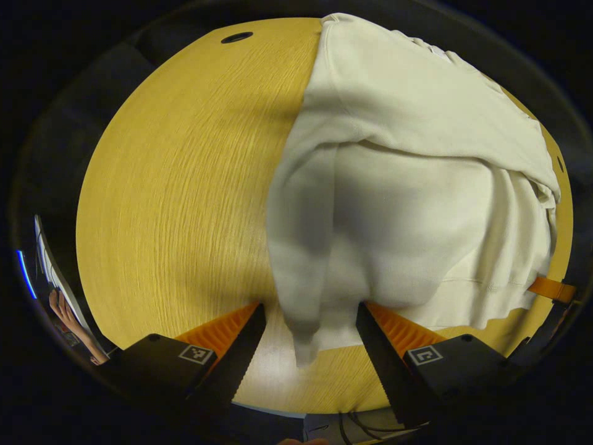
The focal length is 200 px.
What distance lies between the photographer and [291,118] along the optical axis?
178 millimetres

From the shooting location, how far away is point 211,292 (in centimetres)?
17.1

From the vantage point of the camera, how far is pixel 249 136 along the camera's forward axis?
18.3 cm

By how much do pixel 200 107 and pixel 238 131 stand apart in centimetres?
10.0

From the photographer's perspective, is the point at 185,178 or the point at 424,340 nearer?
the point at 424,340

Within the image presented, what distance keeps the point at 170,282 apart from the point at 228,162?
0.157 meters

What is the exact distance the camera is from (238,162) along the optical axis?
182 mm

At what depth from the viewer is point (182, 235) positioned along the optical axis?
17.9 cm

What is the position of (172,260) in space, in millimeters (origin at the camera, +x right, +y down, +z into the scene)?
(-133, 44, 177)

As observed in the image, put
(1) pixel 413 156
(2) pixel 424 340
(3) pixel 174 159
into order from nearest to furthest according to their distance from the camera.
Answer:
(2) pixel 424 340, (1) pixel 413 156, (3) pixel 174 159

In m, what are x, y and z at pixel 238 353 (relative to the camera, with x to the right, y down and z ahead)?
(-0.036, 0.083, 0.085)

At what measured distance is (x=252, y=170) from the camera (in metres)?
0.178

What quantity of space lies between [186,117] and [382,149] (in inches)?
9.99

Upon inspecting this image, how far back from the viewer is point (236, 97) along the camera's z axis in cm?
19.3

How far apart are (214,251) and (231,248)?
0.062 ft

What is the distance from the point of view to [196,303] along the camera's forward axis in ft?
0.562

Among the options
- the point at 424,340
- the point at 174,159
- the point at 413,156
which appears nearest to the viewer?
the point at 424,340

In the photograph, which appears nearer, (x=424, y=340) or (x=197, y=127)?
(x=424, y=340)

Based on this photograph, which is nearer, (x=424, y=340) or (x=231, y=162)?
(x=424, y=340)

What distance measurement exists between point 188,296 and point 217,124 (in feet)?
0.710

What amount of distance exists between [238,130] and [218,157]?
40mm

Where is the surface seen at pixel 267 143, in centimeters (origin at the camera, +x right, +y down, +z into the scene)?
(-3.0, -8.8, 17.9)

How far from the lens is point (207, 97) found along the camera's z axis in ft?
0.678
